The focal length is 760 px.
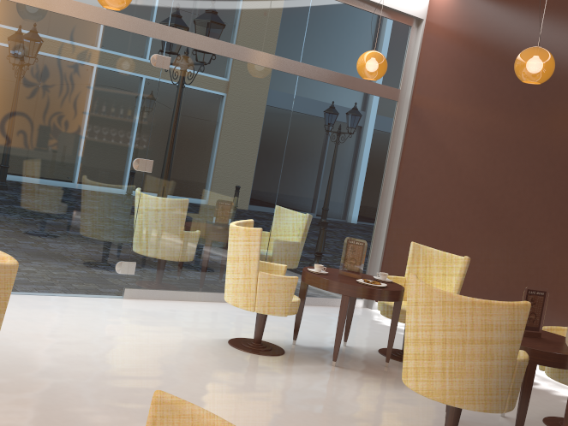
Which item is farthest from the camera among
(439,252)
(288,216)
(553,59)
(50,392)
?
(288,216)

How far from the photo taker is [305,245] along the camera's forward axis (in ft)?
28.1

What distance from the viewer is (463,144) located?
8.45 m

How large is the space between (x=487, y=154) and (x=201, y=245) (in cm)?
316

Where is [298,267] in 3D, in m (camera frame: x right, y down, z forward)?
(0.16, 0.60, 8.55)

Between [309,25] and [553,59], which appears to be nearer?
[553,59]

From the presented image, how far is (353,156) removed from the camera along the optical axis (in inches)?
346

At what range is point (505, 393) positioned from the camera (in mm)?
4472

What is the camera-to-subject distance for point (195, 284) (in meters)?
7.74

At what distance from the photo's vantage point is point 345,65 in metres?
8.50

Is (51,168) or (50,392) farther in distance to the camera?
(51,168)

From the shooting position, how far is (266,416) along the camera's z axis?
4728 millimetres

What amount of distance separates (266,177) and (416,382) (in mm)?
3864

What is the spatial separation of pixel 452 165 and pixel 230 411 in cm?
476

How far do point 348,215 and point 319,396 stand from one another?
3783mm

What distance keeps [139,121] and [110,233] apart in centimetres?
109

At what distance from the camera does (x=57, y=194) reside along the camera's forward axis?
6675 mm

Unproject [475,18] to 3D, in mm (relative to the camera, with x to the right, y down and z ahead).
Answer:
(2104, -2156, 8481)

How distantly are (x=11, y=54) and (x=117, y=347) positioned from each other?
2.65m

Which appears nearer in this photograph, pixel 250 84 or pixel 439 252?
pixel 439 252

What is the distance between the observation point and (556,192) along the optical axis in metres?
7.49

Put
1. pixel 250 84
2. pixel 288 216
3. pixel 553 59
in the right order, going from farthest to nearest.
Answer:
pixel 288 216 → pixel 250 84 → pixel 553 59

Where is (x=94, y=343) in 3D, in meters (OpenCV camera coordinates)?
(-1.40, 0.96, 5.56)
